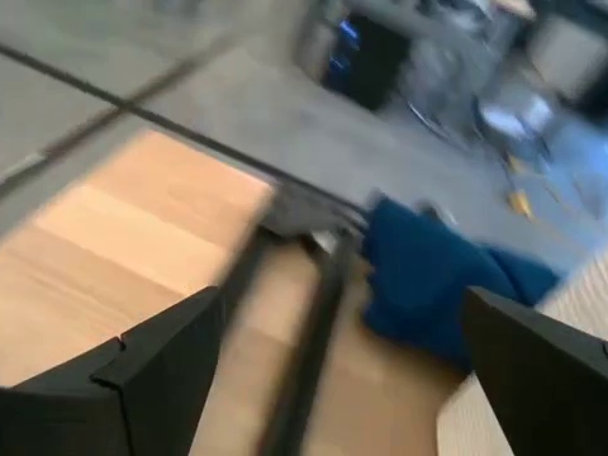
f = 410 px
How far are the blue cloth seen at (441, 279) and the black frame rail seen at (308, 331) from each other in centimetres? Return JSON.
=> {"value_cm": 9}
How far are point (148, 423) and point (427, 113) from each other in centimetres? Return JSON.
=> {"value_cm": 300}
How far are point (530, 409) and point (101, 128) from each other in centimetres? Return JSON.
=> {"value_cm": 181}
